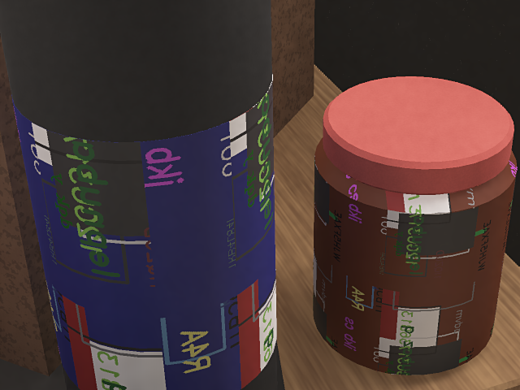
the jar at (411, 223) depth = 0.364 m
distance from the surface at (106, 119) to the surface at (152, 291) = 0.066 m
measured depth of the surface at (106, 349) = 0.333 m
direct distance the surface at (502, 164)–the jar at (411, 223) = 0.044 m
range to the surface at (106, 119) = 0.279 m
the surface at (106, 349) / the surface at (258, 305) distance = 0.057 m
